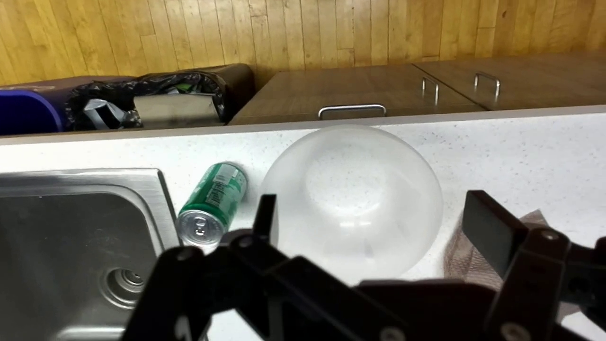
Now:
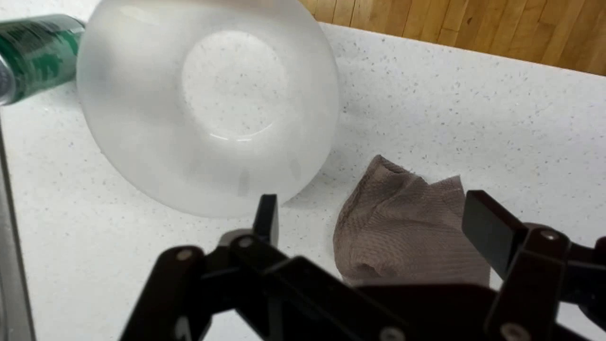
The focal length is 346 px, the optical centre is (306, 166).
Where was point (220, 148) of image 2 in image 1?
[342, 227]
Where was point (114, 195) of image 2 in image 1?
hidden
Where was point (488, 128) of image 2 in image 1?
[557, 169]
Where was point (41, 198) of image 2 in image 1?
hidden
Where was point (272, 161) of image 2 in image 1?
[386, 232]
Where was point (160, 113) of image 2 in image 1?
[297, 214]
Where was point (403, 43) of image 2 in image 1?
[471, 124]
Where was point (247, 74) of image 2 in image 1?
[353, 170]
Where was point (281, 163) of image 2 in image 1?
[394, 233]
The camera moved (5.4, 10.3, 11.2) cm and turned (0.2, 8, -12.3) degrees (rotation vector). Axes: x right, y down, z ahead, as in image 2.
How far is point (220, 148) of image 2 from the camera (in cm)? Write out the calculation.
Match in image 1: (342, 227)
Lens distortion: small
Corrected for the turn = (342, 227) rotated by (-0.2, -8, 12.3) degrees = (280, 229)
Shift in y = 229 - 148 = 81 px
Pixels from centre = 229 - 166 = 63 px
Depth = (focal length * move down - pixels from centre * move ahead) / shift = (346 * 10.3 - 63 * 11.2) / 81 = (3563.8 - 705.6) / 81 = 2858.2 / 81 = 35.3 cm
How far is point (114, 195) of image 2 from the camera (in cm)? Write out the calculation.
Match in image 1: hidden, so can't triangulate
Depth by eye: about 39.4 cm
